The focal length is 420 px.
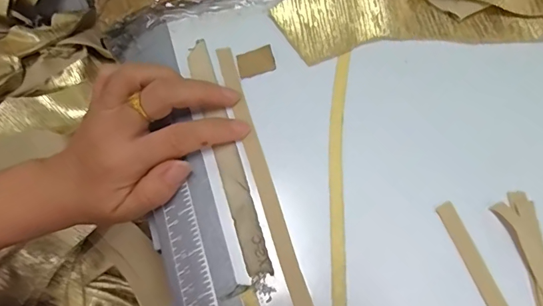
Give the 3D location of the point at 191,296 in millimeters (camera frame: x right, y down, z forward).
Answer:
(-47, 84, 248)

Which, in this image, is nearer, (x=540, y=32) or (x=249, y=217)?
(x=249, y=217)

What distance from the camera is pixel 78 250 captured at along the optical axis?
0.457 meters

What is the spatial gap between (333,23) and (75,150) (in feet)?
0.641

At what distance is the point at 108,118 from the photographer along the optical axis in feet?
0.864

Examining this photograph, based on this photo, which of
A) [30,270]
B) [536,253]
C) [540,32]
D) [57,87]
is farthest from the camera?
[57,87]

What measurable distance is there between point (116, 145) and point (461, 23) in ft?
0.808

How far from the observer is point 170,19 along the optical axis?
0.306 m

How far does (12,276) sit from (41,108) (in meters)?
0.196

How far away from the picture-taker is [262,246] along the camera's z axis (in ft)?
0.813

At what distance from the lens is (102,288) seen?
457mm

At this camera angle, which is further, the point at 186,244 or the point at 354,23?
the point at 354,23

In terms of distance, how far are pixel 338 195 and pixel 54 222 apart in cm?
18.9

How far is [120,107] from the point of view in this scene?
0.860 feet

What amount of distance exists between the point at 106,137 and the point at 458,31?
9.70 inches

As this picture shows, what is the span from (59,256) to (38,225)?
0.544ft

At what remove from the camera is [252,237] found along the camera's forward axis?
0.818ft

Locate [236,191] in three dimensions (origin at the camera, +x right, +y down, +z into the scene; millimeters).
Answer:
(-22, 24, 262)

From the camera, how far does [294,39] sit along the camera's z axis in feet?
0.979

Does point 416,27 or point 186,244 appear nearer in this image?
point 186,244

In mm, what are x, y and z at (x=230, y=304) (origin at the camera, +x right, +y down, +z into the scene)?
(-23, 84, 236)

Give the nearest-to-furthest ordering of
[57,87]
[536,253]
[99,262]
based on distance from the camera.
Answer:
1. [536,253]
2. [99,262]
3. [57,87]

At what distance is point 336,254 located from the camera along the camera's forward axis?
24.4 centimetres
